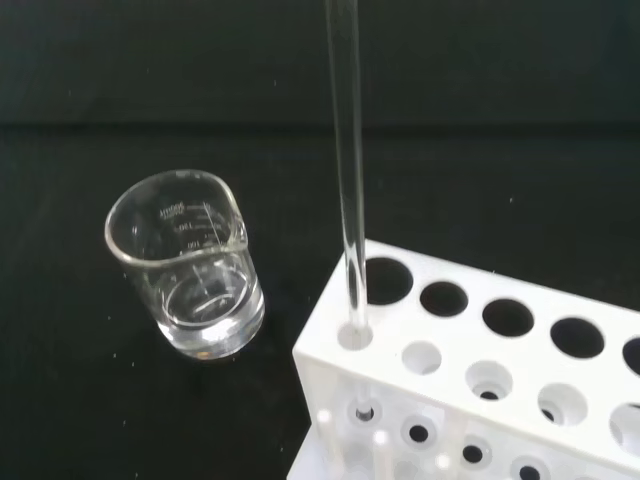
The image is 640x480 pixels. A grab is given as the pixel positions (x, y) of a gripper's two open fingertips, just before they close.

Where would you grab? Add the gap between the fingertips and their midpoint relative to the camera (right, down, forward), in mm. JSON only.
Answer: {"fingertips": [[105, 283], [260, 220]], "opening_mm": 89, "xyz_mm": [-75, 5, 334]}

